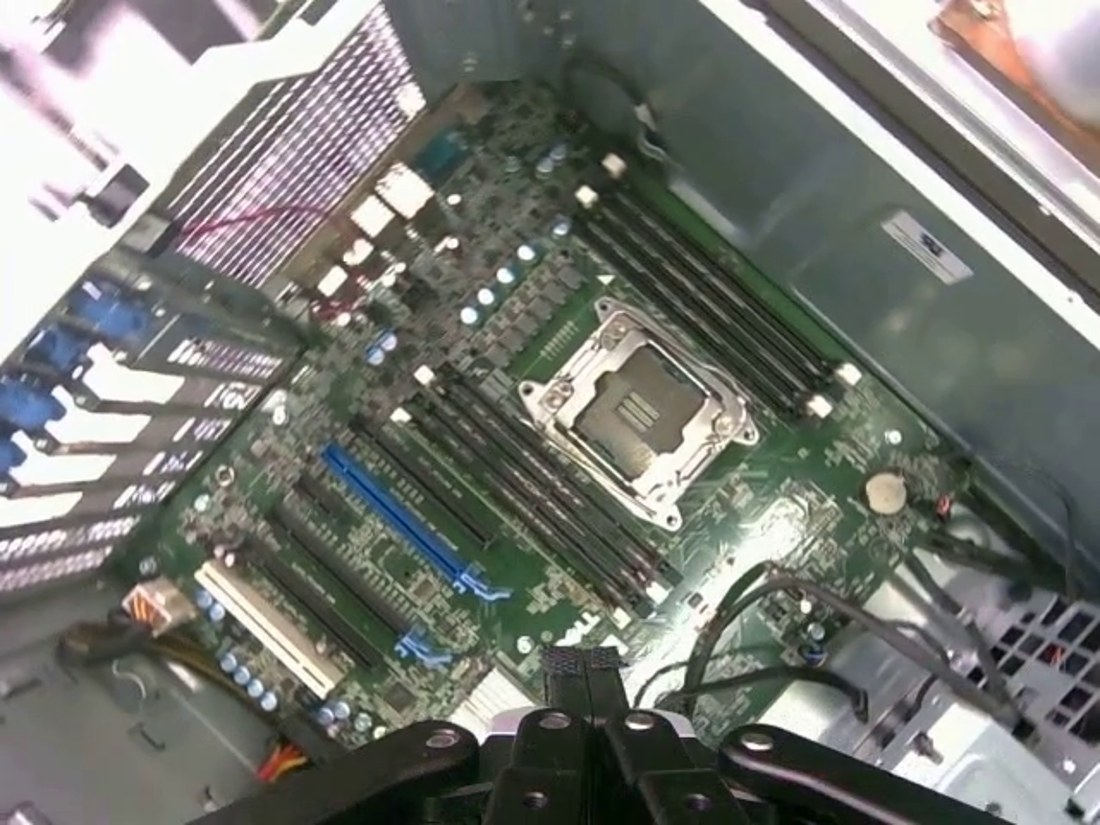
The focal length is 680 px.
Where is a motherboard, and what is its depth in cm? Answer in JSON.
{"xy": [556, 416], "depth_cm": 32.7}
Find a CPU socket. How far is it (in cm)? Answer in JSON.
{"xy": [643, 413], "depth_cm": 32.9}
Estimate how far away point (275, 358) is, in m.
0.316
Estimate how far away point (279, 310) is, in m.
0.318
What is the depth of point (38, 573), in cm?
28.1
